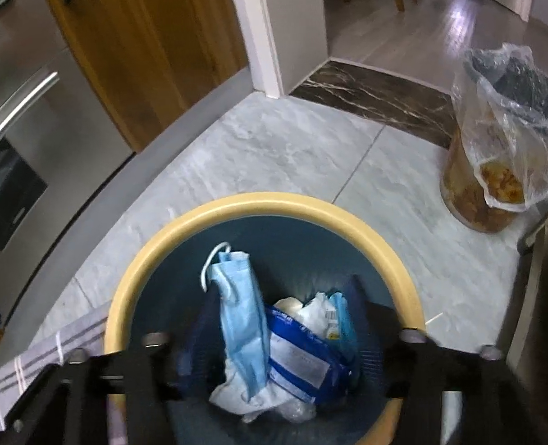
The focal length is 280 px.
(1) Which is closer: the face mask located at 239,315, point 312,165?
Solution: the face mask located at 239,315
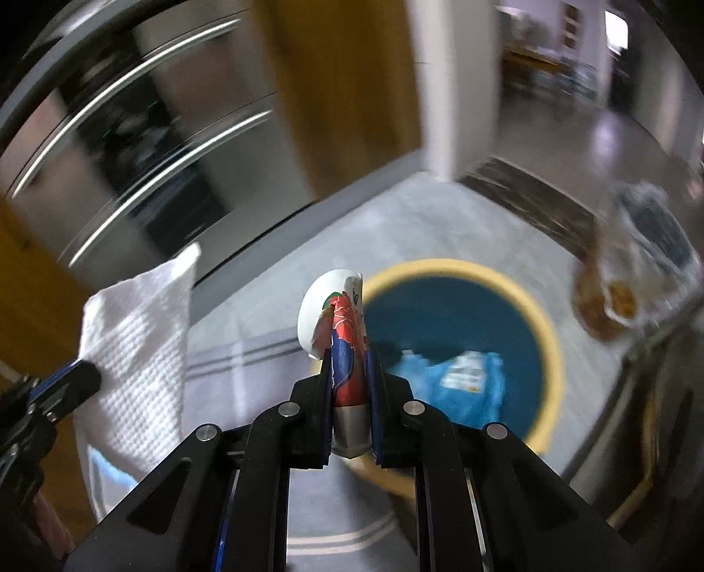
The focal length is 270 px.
(2) Which is closer: point 310,462, the crushed paper cup located at 347,348?
Solution: point 310,462
